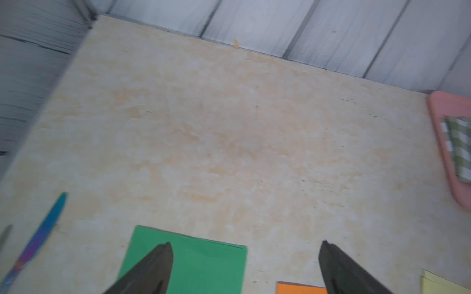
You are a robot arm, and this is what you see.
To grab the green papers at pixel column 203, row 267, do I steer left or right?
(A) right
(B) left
(B) left
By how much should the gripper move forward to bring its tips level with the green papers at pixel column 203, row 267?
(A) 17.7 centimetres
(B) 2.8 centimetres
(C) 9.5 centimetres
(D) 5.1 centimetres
(C) 9.5 centimetres
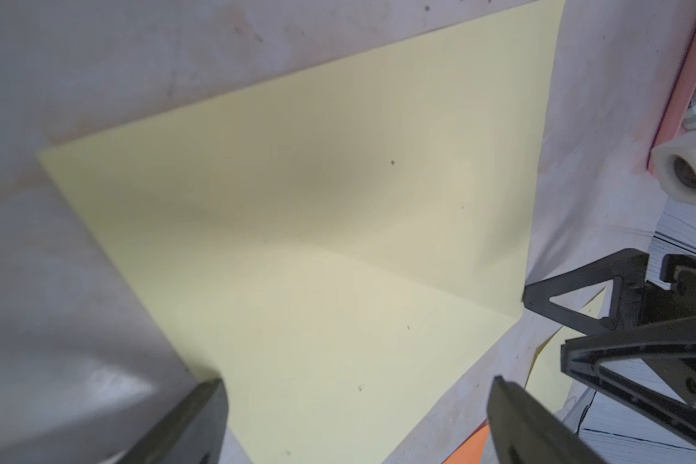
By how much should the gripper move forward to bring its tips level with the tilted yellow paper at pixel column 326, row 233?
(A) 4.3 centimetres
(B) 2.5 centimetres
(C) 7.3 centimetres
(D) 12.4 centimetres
(B) 2.5 centimetres
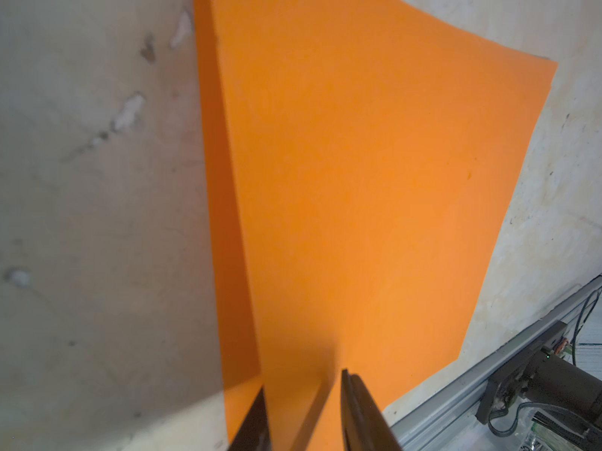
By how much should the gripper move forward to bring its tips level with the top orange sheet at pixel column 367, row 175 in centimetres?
2.7 centimetres
